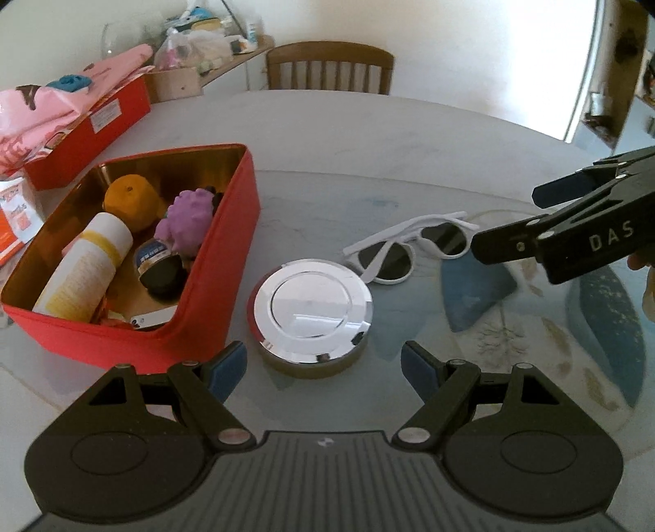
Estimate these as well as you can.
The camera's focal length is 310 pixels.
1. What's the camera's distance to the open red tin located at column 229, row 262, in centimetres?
Around 19.5 cm.
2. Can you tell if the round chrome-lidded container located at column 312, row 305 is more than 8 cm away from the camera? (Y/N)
Y.
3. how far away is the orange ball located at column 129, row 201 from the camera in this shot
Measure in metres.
Around 0.210 m.
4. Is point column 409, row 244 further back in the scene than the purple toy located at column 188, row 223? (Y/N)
Y.
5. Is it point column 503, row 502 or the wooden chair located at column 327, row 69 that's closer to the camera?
Point column 503, row 502.
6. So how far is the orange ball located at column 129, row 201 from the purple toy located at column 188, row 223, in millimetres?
Around 74 mm.
